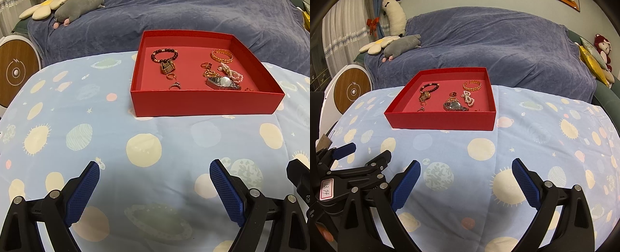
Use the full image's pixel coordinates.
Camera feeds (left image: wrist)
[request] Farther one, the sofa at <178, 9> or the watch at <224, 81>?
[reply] The sofa.
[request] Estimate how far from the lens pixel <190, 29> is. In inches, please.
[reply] 25.0 in.
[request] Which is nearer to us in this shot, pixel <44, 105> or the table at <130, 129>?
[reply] The table at <130, 129>.
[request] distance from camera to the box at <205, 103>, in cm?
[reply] 19.0 cm.
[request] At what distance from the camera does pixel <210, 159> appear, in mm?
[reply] 173 mm.
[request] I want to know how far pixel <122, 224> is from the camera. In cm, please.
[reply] 13.3 cm.
